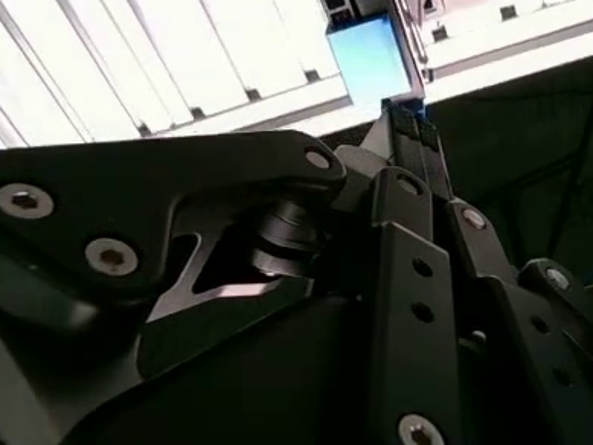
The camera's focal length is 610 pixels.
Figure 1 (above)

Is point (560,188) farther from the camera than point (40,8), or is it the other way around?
Point (560,188)
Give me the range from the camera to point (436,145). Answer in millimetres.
151 mm
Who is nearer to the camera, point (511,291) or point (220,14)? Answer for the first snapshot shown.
Point (511,291)
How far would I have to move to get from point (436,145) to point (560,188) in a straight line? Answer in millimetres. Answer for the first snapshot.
1285 mm
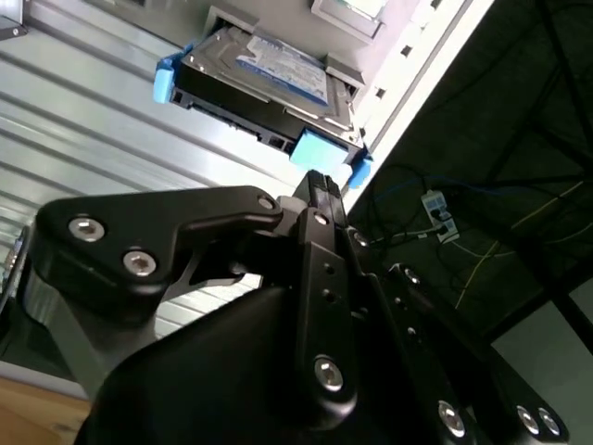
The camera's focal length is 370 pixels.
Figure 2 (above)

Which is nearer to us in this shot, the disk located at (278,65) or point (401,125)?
The disk located at (278,65)
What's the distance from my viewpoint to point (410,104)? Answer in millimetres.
332 mm
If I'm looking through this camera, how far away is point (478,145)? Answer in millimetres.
1213 mm
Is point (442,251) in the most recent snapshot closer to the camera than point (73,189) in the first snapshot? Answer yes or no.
No
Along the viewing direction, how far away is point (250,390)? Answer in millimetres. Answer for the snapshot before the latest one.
73 mm
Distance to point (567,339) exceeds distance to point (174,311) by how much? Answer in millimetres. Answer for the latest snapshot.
875 mm
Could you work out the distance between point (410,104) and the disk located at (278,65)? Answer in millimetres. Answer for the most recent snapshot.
151 mm
